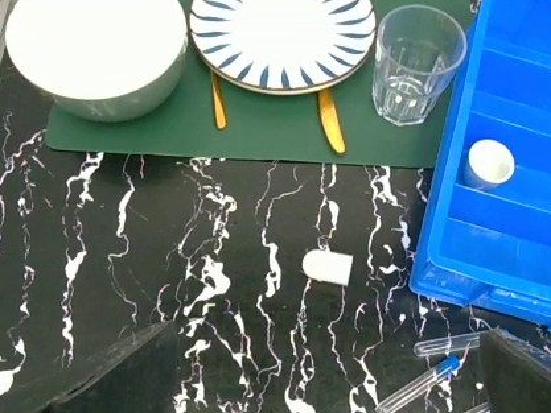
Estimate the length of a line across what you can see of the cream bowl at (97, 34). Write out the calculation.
Actual size ≈ 15.5 cm
Opposite edges: (5, 44), (186, 44)
Apparent size = 186 - 5 = 181 px
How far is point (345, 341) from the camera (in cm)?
45.9
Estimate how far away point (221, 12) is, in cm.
56.2
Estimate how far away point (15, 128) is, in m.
0.503
